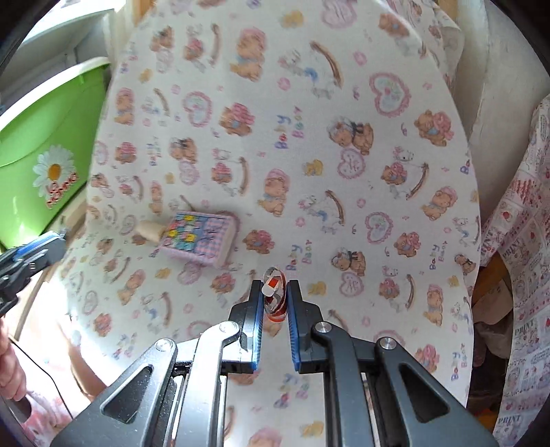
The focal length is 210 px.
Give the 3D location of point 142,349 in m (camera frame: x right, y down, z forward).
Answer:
(-0.128, 0.114, 0.151)

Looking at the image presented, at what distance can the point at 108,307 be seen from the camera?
0.581ft

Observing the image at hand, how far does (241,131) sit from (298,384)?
218mm

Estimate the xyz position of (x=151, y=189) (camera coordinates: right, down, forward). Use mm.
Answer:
(-167, -57, 246)

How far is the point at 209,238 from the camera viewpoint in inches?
7.97

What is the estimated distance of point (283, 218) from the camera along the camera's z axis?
21.5 cm

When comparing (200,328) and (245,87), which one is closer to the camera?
(245,87)

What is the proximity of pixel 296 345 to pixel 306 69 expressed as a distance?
0.17 m

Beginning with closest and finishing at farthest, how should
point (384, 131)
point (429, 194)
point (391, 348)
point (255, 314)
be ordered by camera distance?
point (391, 348)
point (255, 314)
point (384, 131)
point (429, 194)

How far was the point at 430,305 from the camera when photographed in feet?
0.54

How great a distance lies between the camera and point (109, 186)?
236 millimetres

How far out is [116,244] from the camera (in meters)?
0.24

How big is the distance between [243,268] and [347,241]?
111 mm

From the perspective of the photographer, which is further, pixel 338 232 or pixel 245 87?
pixel 338 232

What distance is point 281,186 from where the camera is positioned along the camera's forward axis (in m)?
0.20

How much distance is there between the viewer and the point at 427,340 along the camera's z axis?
0.467 ft

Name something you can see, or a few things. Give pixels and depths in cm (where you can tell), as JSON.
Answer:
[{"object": "green plastic bin", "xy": [45, 138]}, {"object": "small pink patterned box", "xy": [198, 239], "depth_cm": 20.3}, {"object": "cream thread spool", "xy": [150, 230]}]

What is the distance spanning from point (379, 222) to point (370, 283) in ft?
0.20
